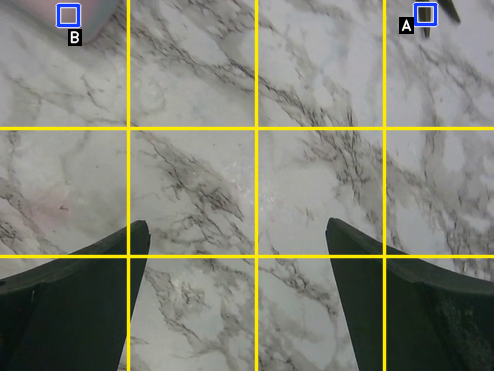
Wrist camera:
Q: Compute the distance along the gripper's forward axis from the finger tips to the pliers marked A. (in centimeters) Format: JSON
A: {"value_cm": 26.1}
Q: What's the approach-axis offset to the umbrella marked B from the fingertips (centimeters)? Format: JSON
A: {"value_cm": 14.8}
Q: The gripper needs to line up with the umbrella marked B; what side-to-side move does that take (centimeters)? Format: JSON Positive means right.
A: {"right_cm": -12.0}
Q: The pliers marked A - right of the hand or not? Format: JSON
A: {"value": true}
